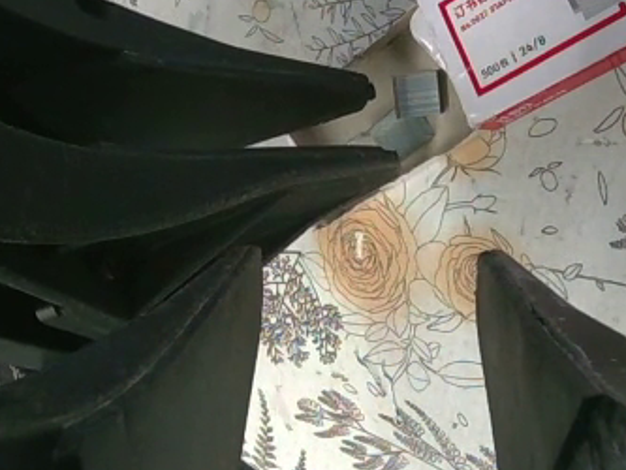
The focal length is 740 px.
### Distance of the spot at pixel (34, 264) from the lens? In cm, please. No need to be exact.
14 cm

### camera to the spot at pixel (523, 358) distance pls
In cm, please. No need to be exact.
10 cm

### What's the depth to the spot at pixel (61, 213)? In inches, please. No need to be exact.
5 in

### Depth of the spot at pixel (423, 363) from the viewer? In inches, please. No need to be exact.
9 in

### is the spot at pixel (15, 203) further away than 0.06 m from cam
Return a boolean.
True

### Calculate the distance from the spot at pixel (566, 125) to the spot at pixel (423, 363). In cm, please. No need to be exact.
9 cm

